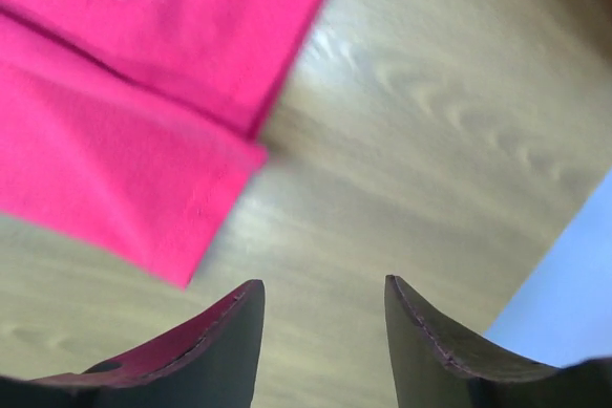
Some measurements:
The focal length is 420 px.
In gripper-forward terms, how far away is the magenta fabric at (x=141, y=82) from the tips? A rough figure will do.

In the pointing direction, the distance still to close between the jaws and the magenta fabric at (x=141, y=82) is 9 centimetres.

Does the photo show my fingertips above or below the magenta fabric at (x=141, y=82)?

In the photo, the fingertips are below the magenta fabric at (x=141, y=82).

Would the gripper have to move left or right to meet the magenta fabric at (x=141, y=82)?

Relative to the gripper, the magenta fabric at (x=141, y=82) is on the left.

